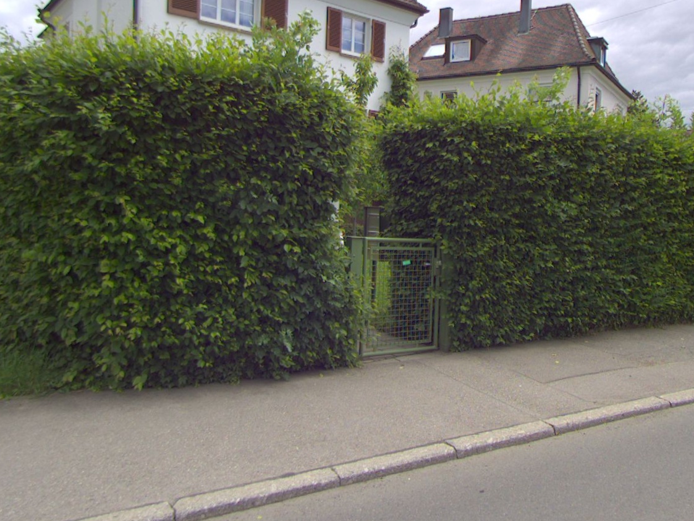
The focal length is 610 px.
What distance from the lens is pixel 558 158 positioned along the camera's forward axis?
6.48 metres

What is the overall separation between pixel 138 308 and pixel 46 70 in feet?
6.13

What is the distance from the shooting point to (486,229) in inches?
259

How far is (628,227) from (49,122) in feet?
21.6

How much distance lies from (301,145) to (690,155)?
18.8 ft

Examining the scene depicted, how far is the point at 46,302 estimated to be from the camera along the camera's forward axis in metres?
5.14

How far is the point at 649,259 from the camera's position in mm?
8078

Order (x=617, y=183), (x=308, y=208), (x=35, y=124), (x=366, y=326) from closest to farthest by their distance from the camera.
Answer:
(x=35, y=124) → (x=308, y=208) → (x=366, y=326) → (x=617, y=183)

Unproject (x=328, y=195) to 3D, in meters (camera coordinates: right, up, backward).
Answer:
(-0.18, 0.59, -5.72)

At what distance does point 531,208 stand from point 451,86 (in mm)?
1600

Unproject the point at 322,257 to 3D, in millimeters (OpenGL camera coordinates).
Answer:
(-218, 31, -5483)

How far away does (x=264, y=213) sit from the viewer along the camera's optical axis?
16.9ft

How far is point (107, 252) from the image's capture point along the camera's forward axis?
477cm

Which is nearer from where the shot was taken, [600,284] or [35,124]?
[35,124]

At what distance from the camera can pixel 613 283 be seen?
7.55m

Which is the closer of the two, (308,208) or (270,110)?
(270,110)

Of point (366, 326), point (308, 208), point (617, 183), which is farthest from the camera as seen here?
point (617, 183)

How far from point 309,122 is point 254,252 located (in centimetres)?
119

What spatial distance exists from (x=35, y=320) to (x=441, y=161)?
4062mm

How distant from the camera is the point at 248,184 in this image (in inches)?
202

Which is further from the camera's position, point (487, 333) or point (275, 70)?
point (487, 333)

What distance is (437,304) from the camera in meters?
6.58

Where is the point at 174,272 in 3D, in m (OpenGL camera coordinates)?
(-1.39, -0.09, -4.94)
